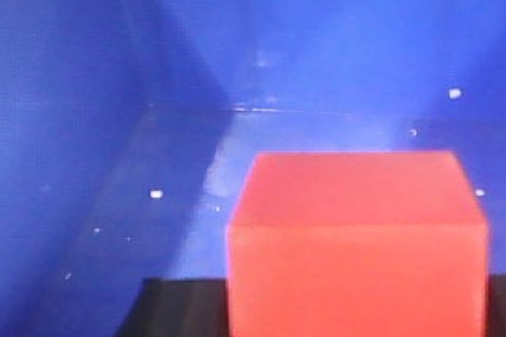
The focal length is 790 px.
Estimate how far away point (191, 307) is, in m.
0.10
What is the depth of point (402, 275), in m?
0.10
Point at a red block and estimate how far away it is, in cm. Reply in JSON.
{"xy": [357, 251], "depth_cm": 10.4}
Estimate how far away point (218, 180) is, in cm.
53.3
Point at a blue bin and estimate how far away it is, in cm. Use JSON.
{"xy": [52, 150], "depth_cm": 46.3}
